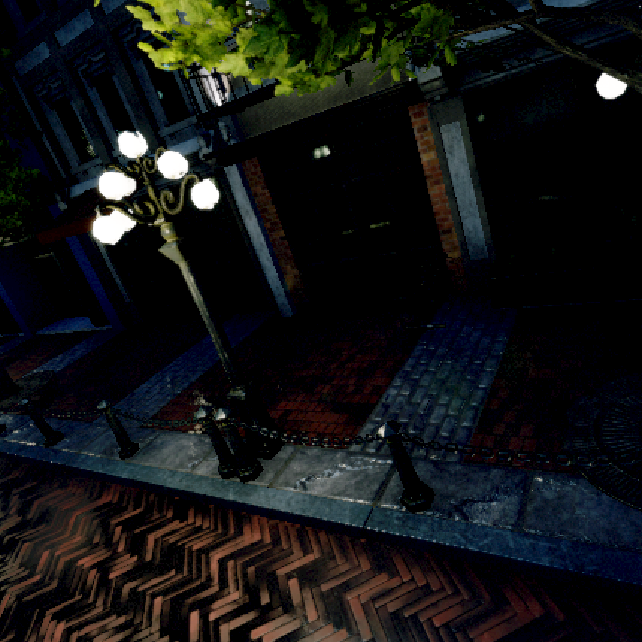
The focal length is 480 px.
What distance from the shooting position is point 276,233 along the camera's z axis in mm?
9030

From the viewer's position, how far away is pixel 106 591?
4776mm

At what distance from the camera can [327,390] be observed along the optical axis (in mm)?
6534

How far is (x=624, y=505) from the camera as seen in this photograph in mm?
3542

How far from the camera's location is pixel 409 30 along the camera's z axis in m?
3.81

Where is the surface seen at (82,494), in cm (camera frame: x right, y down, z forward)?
(-311, 226, 648)

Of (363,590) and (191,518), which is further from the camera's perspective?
(191,518)

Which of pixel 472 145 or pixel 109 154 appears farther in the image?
pixel 109 154

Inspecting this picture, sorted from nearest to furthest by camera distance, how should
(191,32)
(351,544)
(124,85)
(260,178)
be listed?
1. (191,32)
2. (351,544)
3. (260,178)
4. (124,85)

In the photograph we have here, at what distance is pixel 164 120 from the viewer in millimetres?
9379

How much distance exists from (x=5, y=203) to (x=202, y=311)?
6388 mm

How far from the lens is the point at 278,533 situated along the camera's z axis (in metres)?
4.68

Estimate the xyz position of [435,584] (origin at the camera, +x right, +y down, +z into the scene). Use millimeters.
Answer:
(866, 1981, 3674)

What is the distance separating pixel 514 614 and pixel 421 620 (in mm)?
637

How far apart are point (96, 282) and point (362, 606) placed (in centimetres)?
1112

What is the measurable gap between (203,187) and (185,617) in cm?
368

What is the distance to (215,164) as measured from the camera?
28.7 feet

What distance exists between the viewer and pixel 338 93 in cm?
746

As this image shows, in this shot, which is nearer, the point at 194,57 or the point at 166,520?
the point at 194,57

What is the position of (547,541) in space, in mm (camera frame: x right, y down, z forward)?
(1648, 1594, 3495)

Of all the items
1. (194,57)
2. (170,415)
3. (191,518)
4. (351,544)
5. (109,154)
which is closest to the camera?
(194,57)

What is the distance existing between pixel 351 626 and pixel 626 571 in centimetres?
193

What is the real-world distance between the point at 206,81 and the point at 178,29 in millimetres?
5943
